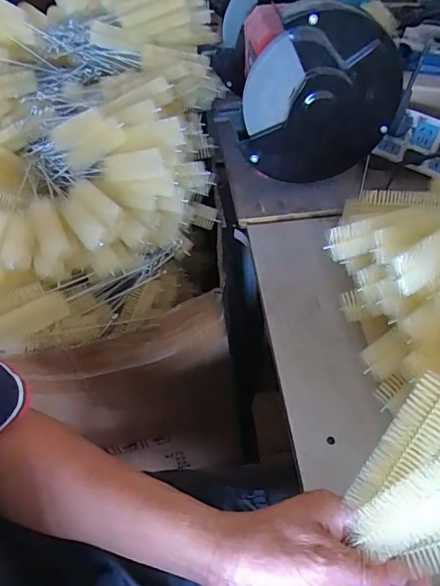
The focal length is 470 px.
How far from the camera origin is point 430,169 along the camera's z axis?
2.283 feet

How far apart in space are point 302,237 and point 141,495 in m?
0.411

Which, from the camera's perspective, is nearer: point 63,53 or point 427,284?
point 427,284

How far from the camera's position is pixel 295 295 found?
0.575 m

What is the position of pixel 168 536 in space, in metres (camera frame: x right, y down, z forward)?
(-0.035, 0.170, 0.324)

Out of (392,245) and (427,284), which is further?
(392,245)

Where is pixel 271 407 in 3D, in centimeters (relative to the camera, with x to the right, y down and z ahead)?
(10.8, 23.7, 95.3)

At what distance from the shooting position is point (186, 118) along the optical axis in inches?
27.94

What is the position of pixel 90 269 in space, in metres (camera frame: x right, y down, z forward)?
(-0.169, -0.031, 0.625)

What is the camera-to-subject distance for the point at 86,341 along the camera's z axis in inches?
23.54

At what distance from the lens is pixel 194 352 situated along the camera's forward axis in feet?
2.282

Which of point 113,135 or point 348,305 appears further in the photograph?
point 113,135

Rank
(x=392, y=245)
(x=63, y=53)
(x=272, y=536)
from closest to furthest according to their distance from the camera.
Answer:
(x=272, y=536)
(x=392, y=245)
(x=63, y=53)

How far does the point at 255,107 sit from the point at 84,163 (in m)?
0.257

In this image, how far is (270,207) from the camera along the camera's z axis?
0.685m

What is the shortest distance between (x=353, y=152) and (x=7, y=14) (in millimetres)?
645

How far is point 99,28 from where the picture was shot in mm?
777

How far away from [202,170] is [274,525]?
1.584ft

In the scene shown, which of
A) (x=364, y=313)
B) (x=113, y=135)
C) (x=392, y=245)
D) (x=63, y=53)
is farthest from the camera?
(x=63, y=53)

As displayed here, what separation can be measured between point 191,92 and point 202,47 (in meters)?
0.111

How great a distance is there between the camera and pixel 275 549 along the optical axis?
29.8 centimetres

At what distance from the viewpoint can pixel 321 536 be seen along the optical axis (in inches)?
12.01

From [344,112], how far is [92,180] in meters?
0.366
